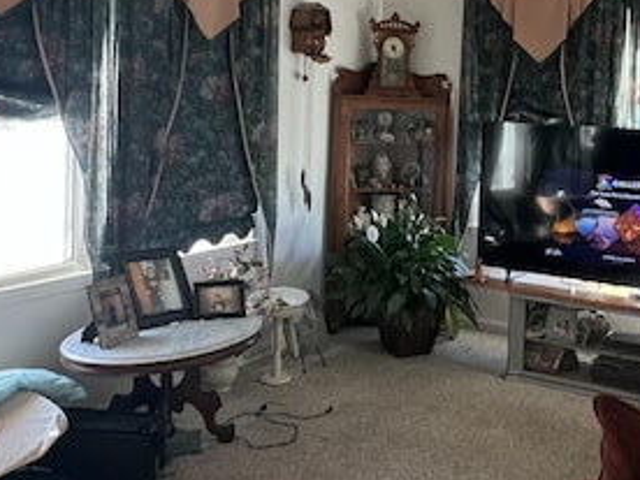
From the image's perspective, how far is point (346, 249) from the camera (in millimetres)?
4587

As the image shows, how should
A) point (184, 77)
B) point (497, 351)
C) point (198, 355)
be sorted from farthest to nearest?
point (497, 351)
point (184, 77)
point (198, 355)

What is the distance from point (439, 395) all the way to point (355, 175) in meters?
1.51

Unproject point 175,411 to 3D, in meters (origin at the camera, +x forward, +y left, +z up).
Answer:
(3.59, 0.60, -0.72)

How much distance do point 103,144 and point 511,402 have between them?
2.26 metres

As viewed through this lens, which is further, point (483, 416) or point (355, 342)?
point (355, 342)

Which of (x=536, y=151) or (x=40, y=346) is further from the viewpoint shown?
(x=536, y=151)

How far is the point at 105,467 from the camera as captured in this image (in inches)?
120

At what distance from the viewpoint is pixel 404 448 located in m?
3.31

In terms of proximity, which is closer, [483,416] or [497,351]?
[483,416]

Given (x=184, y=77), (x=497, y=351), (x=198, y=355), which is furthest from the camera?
(x=497, y=351)

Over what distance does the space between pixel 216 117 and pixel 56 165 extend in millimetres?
782

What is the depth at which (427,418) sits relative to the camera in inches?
142

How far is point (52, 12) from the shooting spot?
10.3ft

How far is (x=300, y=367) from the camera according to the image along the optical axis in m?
4.28

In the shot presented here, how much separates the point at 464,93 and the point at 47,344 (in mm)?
2680

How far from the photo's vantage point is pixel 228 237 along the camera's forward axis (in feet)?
13.5

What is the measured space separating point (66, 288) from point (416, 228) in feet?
6.06

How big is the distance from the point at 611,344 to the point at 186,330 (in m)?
2.19

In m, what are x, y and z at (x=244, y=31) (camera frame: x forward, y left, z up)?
(3.91, 0.39, 1.10)

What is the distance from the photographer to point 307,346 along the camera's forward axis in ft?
15.0

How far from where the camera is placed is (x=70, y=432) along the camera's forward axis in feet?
10.1

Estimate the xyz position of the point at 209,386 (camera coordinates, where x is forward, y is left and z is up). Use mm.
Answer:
(3644, 463, -629)
